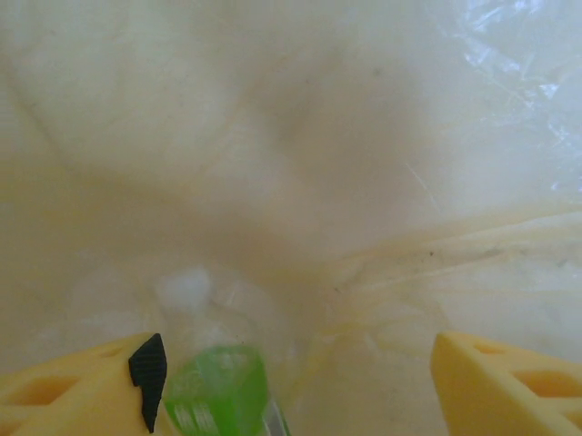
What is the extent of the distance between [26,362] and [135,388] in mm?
172

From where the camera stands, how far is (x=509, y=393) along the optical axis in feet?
0.205

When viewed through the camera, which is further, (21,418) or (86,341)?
(86,341)

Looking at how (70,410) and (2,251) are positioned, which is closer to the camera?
(70,410)

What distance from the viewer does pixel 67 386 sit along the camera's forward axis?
0.229 ft

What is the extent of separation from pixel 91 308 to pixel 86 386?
185mm

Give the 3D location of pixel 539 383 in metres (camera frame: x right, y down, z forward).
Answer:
(0.049, 0.033, 0.070)

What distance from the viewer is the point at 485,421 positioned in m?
0.071

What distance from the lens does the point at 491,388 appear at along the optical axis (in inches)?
2.68

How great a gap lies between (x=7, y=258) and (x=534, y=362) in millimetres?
229

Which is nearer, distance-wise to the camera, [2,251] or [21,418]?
[21,418]

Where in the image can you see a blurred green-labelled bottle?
(218, 391)

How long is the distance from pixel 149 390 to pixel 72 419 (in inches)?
1.17

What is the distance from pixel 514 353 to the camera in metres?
0.076

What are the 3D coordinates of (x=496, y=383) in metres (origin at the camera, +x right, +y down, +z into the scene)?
(0.038, 0.031, 0.066)

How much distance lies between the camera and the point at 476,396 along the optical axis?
0.074 metres

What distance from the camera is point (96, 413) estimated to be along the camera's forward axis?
6.7cm

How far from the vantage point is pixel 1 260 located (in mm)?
185
